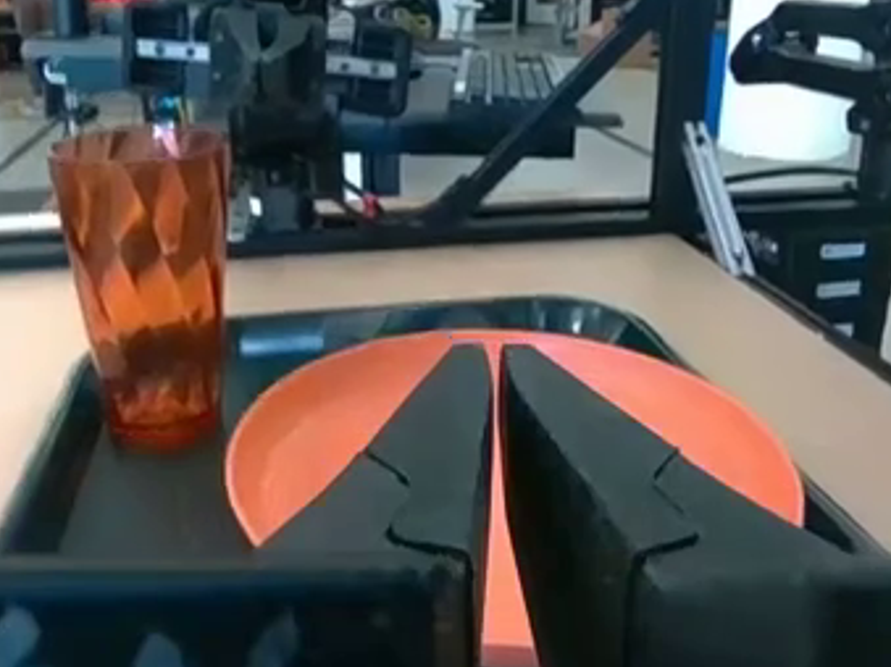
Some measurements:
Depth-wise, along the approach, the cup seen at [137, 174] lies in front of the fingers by 28.3 cm.
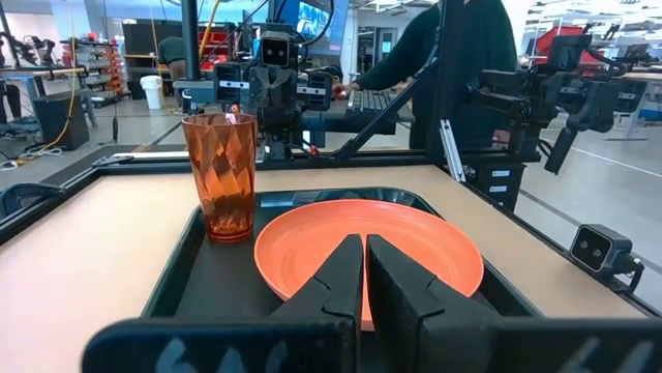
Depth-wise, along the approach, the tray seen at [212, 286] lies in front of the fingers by 20.3 cm.
